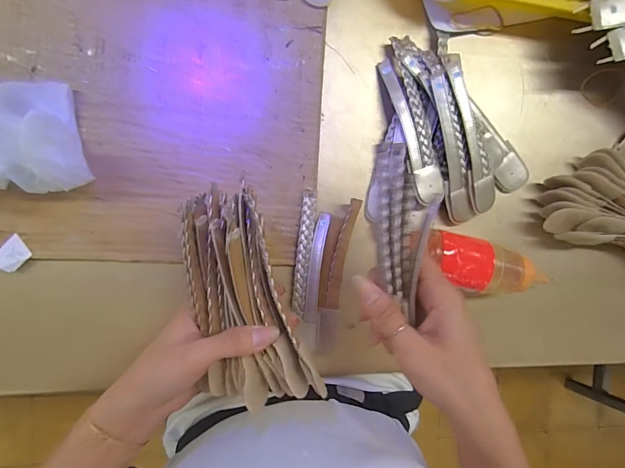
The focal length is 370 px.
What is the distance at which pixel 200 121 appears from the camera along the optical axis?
1.072 ft

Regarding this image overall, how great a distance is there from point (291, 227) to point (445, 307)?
15.7 cm

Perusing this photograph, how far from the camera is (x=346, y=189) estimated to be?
1.158 feet

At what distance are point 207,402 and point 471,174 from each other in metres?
0.347

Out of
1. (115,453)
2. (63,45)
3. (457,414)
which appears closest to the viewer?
(457,414)

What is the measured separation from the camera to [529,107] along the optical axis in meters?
0.373

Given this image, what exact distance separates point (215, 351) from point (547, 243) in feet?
1.145

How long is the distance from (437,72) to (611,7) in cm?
16.1

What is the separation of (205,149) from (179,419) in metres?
0.280

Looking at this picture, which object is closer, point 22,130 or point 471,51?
point 22,130

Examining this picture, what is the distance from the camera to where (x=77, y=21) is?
304 millimetres

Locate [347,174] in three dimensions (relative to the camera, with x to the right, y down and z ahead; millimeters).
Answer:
(33, -57, 352)

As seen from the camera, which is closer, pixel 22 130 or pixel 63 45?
pixel 22 130

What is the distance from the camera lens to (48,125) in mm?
252

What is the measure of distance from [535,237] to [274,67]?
313mm

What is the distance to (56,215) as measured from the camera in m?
0.315

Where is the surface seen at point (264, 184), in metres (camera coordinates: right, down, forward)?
(-0.044, -0.046, 0.338)

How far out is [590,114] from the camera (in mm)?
384

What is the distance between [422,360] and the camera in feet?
0.774

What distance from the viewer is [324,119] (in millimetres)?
346

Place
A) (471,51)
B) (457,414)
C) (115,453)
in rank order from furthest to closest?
(471,51) > (115,453) > (457,414)

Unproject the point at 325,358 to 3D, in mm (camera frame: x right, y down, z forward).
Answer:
(12, 123, 366)
